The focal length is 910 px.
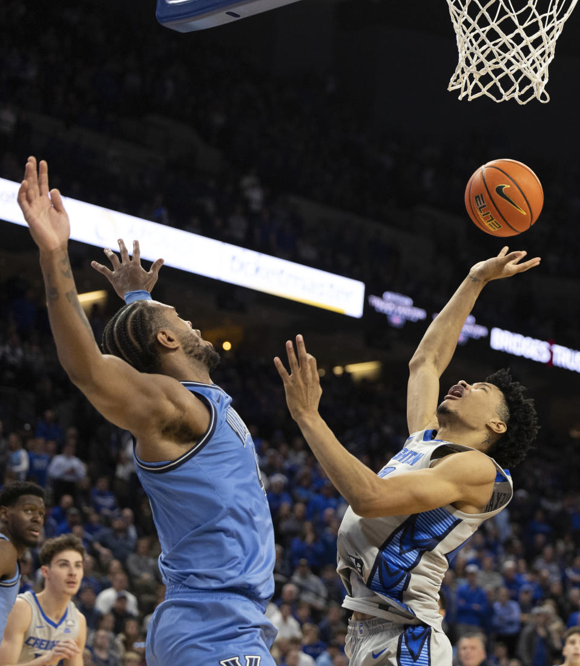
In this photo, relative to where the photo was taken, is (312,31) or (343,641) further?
(312,31)

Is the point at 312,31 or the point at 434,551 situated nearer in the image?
the point at 434,551

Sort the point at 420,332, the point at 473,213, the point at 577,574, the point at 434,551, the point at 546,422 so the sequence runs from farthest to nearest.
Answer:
the point at 546,422 > the point at 420,332 > the point at 577,574 > the point at 473,213 > the point at 434,551

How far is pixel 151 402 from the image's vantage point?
2473 millimetres

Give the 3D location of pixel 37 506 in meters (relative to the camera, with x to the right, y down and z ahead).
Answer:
(-1.17, 0.80, 4.19)

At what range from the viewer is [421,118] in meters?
23.0

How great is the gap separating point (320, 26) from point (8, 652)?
20234mm

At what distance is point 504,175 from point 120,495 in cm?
737

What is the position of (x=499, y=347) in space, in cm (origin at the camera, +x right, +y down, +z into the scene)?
(412, 28, 1786)

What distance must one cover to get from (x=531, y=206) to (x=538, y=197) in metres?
0.09

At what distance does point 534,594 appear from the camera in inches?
464

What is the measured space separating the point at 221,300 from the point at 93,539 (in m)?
6.75

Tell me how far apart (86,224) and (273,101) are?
790cm

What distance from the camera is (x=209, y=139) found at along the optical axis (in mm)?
17313

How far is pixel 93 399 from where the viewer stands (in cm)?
238

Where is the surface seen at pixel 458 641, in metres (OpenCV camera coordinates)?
(1.93, 3.54, 10.39)

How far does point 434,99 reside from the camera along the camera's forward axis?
23078 mm

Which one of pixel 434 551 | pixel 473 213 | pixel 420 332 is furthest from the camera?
pixel 420 332

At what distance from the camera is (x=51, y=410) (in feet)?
38.4

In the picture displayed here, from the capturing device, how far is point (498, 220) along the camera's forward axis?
462 centimetres

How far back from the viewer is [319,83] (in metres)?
21.3

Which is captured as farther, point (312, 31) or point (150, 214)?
point (312, 31)

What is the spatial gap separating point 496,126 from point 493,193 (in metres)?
19.5
